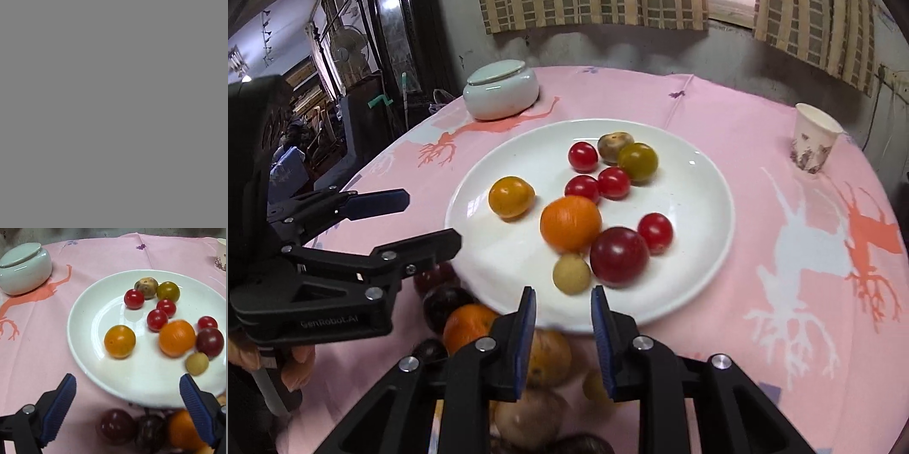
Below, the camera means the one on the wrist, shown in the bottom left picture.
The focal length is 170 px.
The span of the yellow-orange fruit at <119, 342> from edge to edge is 3.7 cm.
The dark red plum at <209, 342> sits 18.8 cm from the camera.
